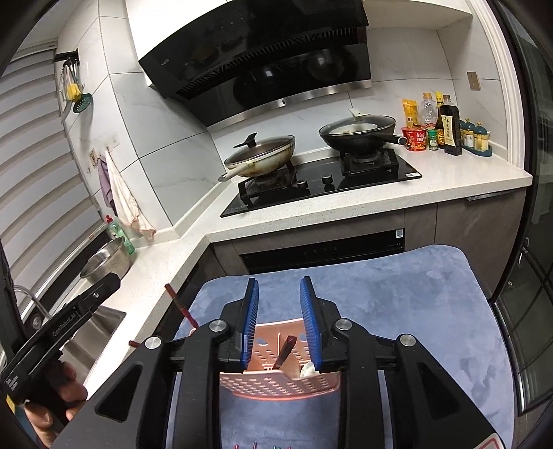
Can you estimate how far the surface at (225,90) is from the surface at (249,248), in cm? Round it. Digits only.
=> 74
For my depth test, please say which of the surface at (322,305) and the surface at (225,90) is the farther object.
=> surface at (225,90)
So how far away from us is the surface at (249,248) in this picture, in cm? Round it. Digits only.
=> 76
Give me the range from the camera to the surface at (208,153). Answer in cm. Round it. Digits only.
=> 108
